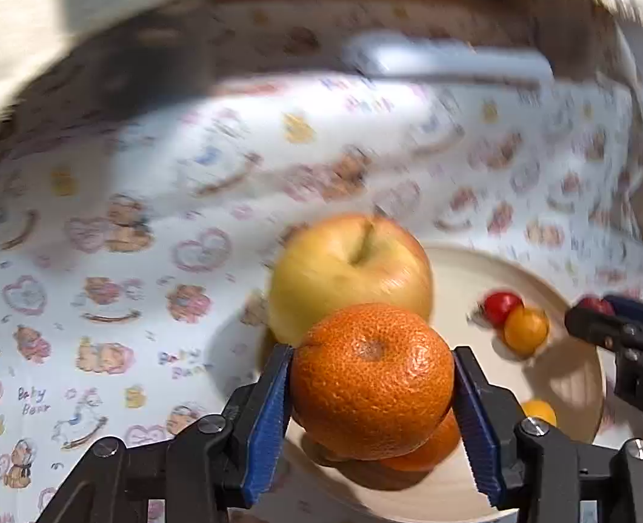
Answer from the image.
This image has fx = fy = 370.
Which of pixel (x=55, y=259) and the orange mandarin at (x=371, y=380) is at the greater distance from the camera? pixel (x=55, y=259)
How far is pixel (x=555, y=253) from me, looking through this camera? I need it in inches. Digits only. 12.3
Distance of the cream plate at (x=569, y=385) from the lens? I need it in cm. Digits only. 17.0
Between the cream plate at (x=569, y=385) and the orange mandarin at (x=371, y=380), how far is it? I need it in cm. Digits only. 15.6
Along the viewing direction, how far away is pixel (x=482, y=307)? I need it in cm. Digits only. 22.4
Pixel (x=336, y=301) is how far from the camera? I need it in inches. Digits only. 6.3
